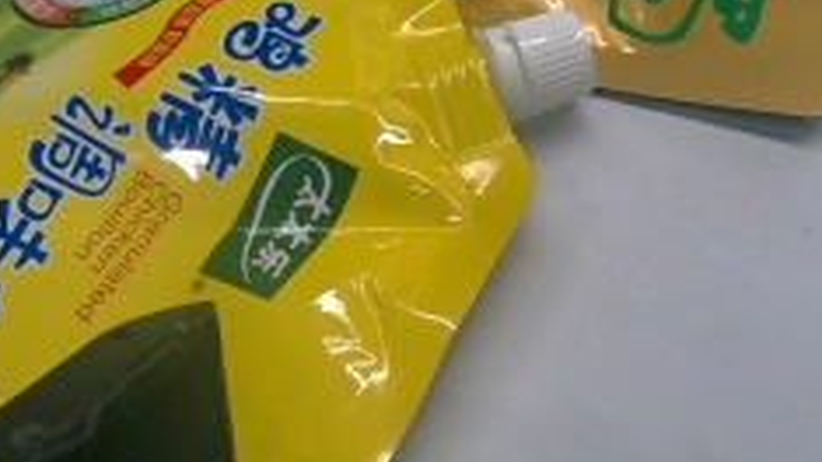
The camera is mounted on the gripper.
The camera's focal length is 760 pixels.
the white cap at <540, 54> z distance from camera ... 16.2 cm
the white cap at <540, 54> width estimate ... 2.2 cm
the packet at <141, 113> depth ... 15.7 cm
